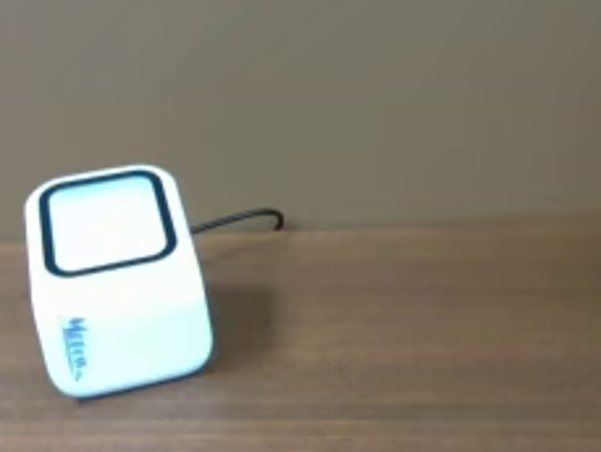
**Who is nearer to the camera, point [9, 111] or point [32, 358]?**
point [32, 358]

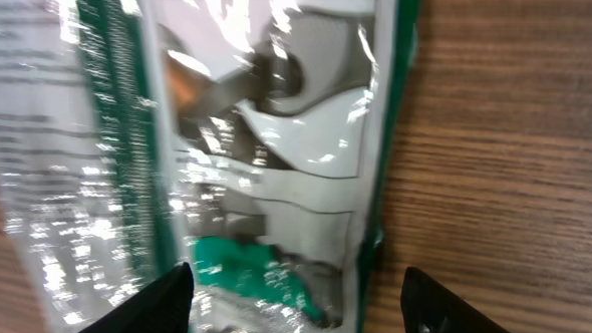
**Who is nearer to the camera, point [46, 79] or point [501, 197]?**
point [501, 197]

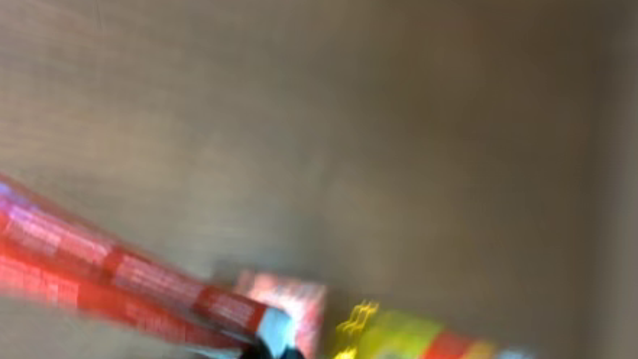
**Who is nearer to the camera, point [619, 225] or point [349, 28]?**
point [349, 28]

